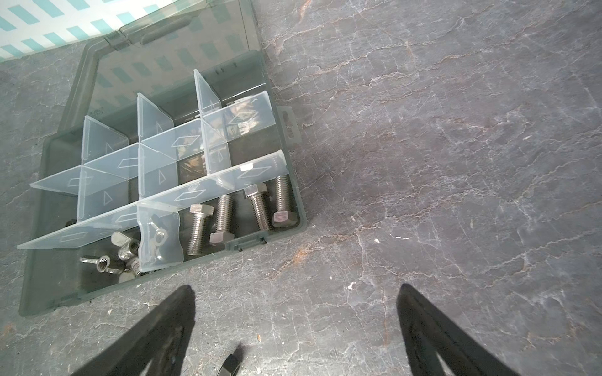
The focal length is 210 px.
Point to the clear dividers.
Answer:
(107, 195)

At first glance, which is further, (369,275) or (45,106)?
(45,106)

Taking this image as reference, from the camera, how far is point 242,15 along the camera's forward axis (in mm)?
328

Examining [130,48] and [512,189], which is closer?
[512,189]

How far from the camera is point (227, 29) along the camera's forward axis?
32.5 centimetres

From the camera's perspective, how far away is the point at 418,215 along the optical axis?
206 mm

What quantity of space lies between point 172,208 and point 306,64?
0.775 ft

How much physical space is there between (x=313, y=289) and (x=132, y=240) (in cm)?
20.8

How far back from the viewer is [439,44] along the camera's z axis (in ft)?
0.827

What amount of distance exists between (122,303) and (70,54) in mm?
451

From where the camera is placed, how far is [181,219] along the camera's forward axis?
248 millimetres

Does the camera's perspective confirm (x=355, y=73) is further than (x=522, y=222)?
Yes

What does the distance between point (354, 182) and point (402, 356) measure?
14.9 centimetres

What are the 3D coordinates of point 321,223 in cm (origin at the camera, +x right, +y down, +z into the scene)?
(2.7, 4.3, 22.2)

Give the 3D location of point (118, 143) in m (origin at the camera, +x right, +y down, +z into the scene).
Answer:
(-0.238, -0.045, 0.283)

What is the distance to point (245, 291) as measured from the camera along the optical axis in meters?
0.218

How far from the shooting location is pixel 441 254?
194mm

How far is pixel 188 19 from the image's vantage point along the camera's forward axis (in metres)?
0.347
